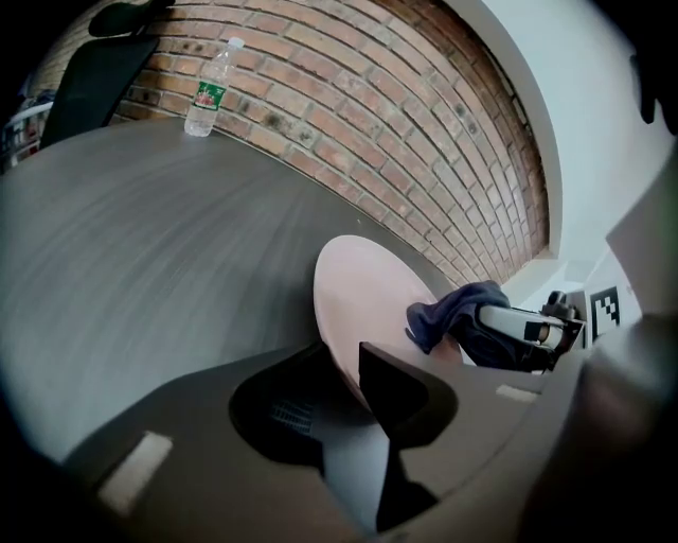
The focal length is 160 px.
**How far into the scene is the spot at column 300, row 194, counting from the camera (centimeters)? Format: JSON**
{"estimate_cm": 30.2}

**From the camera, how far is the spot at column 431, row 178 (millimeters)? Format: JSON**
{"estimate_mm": 427}

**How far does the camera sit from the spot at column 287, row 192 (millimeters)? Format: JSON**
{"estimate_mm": 274}

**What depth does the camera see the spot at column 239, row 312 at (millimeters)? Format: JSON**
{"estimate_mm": 105}

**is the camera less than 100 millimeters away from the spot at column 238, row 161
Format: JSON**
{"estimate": false}

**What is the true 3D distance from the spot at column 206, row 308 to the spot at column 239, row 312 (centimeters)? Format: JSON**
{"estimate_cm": 2.4}

